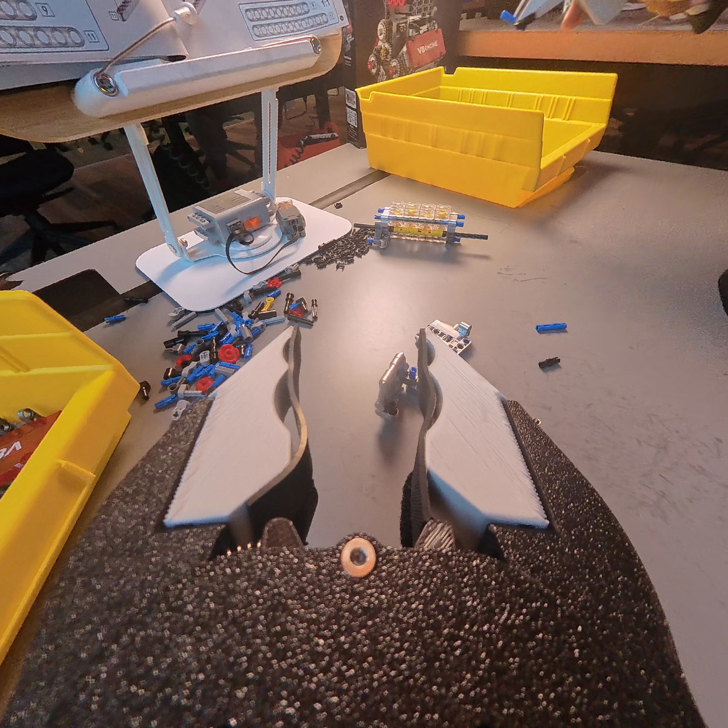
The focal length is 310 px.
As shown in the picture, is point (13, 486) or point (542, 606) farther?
point (13, 486)

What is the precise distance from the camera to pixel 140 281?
33.8 cm

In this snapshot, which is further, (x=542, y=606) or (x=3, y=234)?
(x=3, y=234)

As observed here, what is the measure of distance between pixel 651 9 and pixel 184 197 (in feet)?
6.152

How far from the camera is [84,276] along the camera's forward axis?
34.8 cm

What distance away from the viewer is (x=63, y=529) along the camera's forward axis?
0.493 feet

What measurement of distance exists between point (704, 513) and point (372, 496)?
18.1cm

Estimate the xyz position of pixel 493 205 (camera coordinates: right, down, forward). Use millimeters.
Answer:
(175, -213, 411)

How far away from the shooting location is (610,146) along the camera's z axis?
532 mm

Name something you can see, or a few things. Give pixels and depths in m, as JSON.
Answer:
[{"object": "black axle", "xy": [475, 236], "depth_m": 0.331}, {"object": "grey table", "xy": [590, 413], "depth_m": 0.208}, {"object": "grey motor box", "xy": [232, 218], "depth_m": 0.340}]

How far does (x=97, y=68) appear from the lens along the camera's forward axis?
182 millimetres

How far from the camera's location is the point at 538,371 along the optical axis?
0.767 feet

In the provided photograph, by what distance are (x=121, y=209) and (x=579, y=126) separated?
8.736ft

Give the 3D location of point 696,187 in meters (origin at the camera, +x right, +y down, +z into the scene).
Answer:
(0.452, -0.240, 0.415)

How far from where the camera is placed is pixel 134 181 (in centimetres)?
242.9

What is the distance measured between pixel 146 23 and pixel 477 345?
31.0 centimetres

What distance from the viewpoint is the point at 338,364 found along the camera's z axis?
248 millimetres

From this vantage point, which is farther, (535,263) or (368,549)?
(535,263)
